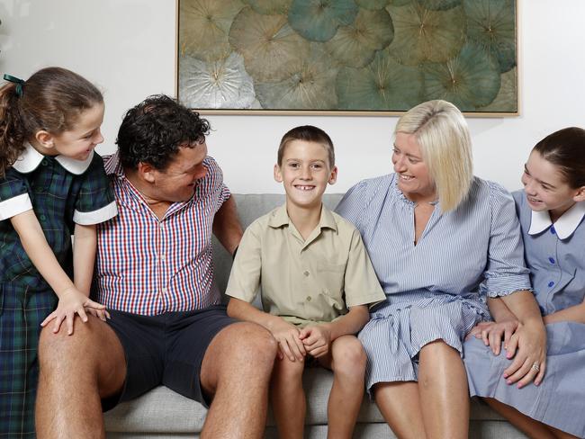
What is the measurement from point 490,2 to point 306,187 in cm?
151

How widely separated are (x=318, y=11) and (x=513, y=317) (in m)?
1.54

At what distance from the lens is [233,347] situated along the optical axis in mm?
1586

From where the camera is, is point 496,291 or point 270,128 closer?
point 496,291

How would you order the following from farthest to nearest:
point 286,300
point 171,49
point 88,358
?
point 171,49
point 286,300
point 88,358

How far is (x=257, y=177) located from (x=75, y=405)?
1.56 m

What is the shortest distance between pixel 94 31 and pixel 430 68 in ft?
4.69

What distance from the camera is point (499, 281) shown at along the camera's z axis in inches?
77.5

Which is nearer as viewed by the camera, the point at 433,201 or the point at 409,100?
the point at 433,201

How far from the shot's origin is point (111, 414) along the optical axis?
1.72 metres

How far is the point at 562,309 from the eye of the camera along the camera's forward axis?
202 centimetres

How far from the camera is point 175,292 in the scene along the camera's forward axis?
190cm

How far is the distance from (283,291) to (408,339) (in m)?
0.37

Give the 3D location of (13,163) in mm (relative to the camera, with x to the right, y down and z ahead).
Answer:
(-703, -142, 1678)

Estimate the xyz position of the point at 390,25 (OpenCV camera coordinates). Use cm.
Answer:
(41, -82, 281)

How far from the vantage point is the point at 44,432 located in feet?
4.68

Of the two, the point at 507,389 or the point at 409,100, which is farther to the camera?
the point at 409,100

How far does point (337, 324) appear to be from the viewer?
1.79 metres

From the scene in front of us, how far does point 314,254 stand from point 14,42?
1745mm

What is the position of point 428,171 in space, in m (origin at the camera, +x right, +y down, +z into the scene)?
(0.39, -0.14, 1.92)

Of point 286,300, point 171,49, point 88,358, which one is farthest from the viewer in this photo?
point 171,49

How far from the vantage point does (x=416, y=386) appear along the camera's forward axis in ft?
5.84

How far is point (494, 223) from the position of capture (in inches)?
78.4
